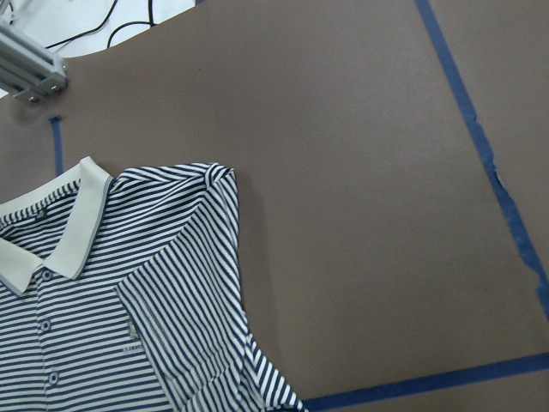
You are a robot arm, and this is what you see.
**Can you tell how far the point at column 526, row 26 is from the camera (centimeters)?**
Approximately 31.1 cm.

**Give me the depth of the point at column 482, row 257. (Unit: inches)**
Approximately 11.3 in.

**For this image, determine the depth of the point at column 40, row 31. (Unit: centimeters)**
Approximately 66.8 cm.

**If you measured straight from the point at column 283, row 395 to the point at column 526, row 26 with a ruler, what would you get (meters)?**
Approximately 0.345 m.

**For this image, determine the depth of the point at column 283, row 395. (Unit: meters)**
Approximately 0.303 m.

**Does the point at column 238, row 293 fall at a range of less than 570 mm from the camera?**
Yep.

